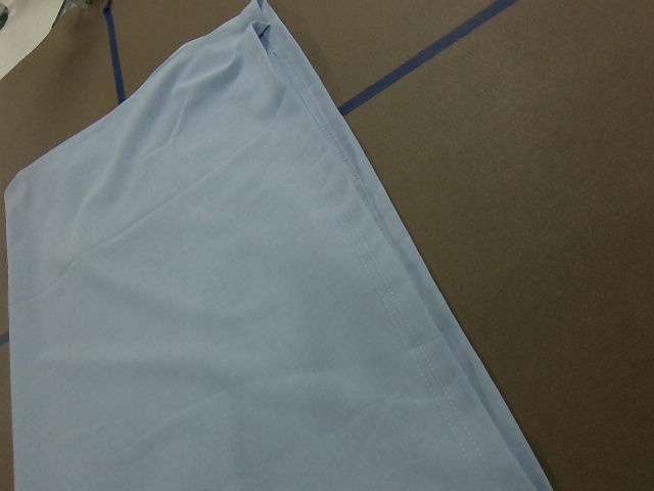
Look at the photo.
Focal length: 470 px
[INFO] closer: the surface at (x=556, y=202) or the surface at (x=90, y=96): surface at (x=556, y=202)
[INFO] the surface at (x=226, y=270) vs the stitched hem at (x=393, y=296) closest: stitched hem at (x=393, y=296)
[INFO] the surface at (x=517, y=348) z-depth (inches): 9
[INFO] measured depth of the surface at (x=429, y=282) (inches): 11
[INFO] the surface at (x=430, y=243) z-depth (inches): 11
